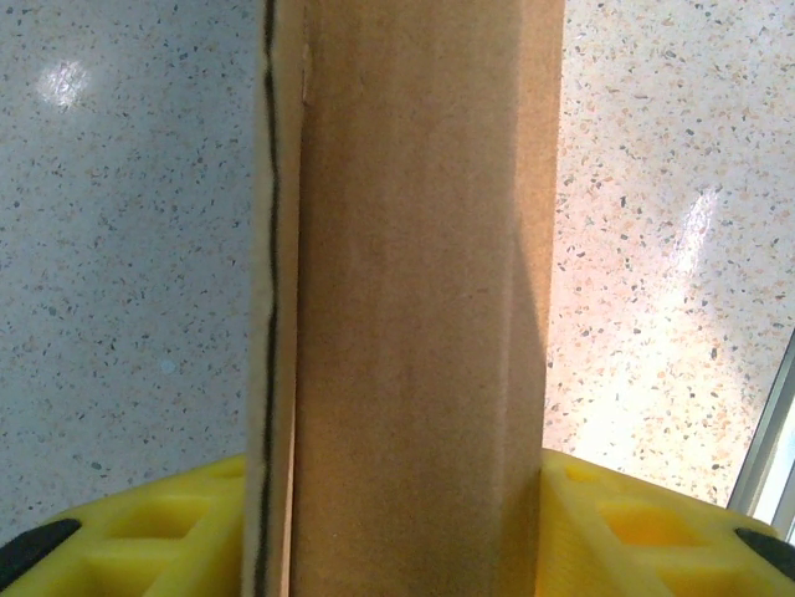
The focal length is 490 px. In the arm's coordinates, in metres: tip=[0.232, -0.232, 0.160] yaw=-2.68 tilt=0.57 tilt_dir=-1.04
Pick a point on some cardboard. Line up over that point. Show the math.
Cardboard: at (429, 131)
Where the gripper would land: (404, 475)
Error right in the image ~ 0.004 m
Error up in the image ~ 0.056 m
Image right, in the arm's axes = (cos(yaw), sin(yaw)) = (cos(-2.68), sin(-2.68)) = (-0.895, -0.445)
Image up, in the arm's axes = (-sin(yaw), cos(yaw)) = (0.445, -0.895)
Move = error right * image right + error up * image up = 0.004 * (-0.895, -0.445) + 0.056 * (0.445, -0.895) = (0.021, -0.052) m
Goal = tip + move = (0.232, -0.232) + (0.021, -0.052) = (0.253, -0.284) m
Length of the move = sqrt(0.021**2 + (-0.052)**2) = 0.056 m
Lined up before moving (within 0.02 m)? 0.056 >= 0.02, so no
